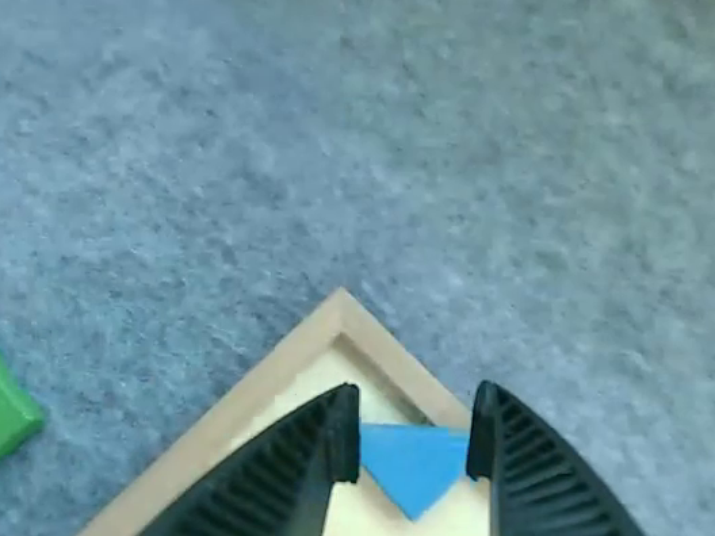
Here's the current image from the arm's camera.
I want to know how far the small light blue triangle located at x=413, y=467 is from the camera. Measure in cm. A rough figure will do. 16 centimeters
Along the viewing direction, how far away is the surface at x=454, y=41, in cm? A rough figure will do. 22 centimeters
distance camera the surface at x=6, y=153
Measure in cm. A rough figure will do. 20 centimeters
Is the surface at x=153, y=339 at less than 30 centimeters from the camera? yes
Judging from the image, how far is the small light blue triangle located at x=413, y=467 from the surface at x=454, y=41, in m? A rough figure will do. 0.15 meters
